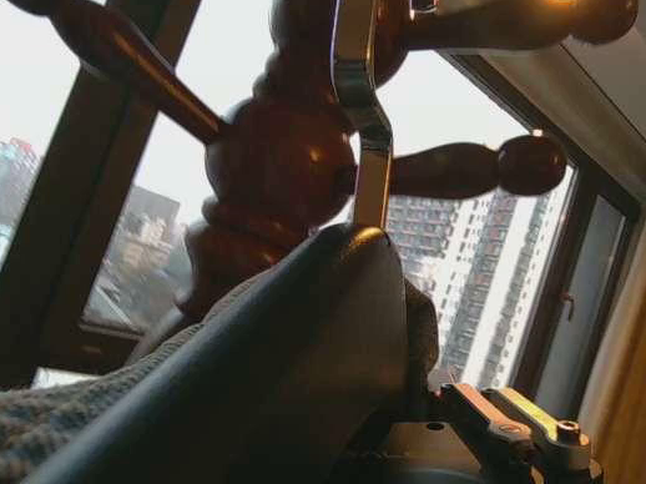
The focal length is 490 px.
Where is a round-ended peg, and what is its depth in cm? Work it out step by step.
Position in the image: (531, 159)
Endpoints: (499, 165), (565, 165)
Apparent size = 565 - 499 = 66 px
Real size: about 2.7 cm
Depth = focal length * real size / apparent size = 490 * 2.7 / 66 = 20.0 cm
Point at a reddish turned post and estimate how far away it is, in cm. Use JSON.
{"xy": [278, 155], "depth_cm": 24.7}
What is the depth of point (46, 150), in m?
1.117
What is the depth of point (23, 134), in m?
1.090
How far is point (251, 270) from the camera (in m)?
0.255
